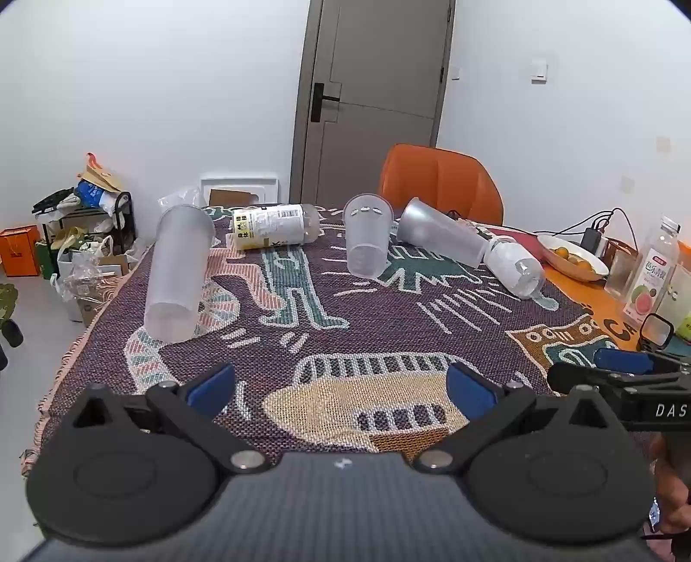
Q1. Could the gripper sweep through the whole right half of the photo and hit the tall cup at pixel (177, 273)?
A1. no

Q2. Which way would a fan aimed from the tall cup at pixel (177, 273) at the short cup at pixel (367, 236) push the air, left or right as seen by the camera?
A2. right

